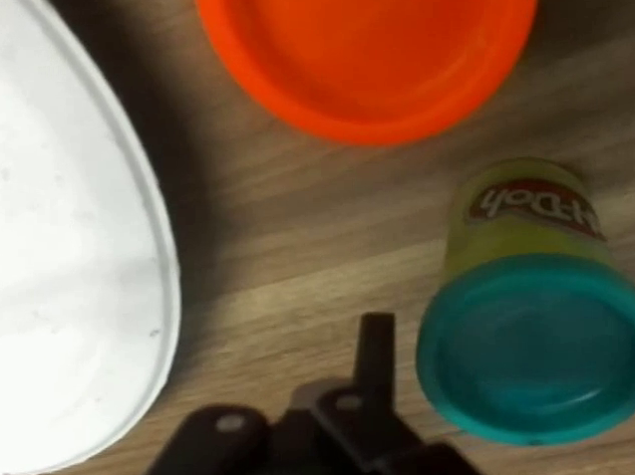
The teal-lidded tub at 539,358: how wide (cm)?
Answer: I'd estimate 4.3 cm.
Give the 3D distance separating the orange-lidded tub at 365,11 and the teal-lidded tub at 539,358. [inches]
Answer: Around 2.9 in.
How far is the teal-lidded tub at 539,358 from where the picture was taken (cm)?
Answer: It's about 14.5 cm away.
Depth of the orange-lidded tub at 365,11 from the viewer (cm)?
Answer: Its depth is about 11.2 cm.
